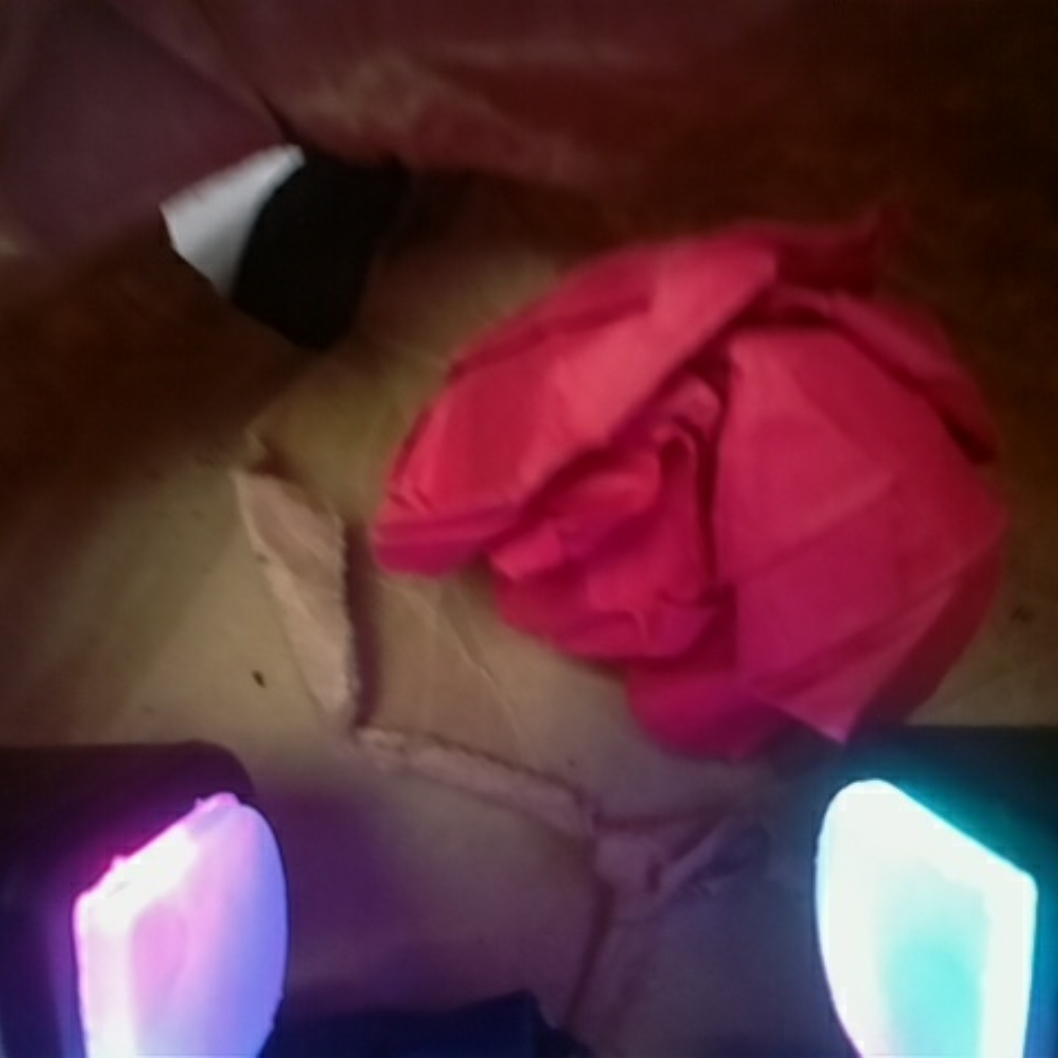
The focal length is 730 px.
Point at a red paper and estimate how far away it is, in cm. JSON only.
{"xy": [704, 461], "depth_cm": 5.7}
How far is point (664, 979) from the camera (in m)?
0.076
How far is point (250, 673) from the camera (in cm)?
8.7
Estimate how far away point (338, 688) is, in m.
0.071
